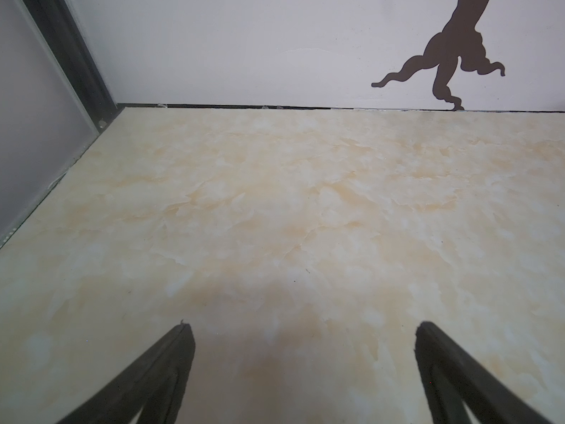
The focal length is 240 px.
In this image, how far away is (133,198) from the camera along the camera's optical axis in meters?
0.266

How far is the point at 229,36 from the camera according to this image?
0.370m

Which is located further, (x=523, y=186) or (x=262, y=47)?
(x=262, y=47)

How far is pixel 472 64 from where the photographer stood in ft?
1.295

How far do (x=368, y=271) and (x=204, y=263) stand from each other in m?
0.144

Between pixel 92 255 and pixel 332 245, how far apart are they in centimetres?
21.2

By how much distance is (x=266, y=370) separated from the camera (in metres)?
0.163

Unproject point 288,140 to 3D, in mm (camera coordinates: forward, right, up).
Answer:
(346, 10, 98)

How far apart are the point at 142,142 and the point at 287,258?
0.259 metres

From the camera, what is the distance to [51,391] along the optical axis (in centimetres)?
15.9

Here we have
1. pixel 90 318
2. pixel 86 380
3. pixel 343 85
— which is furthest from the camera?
pixel 343 85

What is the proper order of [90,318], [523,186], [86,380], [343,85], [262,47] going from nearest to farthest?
[86,380] < [90,318] < [523,186] < [262,47] < [343,85]

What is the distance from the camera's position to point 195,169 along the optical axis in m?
0.299

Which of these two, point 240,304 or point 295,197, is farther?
point 295,197

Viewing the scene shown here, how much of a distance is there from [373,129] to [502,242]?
223mm

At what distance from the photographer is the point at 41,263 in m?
0.216

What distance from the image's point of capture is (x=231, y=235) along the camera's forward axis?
0.768 ft

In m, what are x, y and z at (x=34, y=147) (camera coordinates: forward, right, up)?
(0.303, -0.291, 0.071)

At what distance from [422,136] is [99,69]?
0.520 metres

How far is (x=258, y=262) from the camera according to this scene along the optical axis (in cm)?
21.5

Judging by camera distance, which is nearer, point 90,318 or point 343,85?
point 90,318

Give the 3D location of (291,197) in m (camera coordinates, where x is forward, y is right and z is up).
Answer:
(0.268, 0.012, 0.015)

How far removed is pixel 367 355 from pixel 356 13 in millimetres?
425
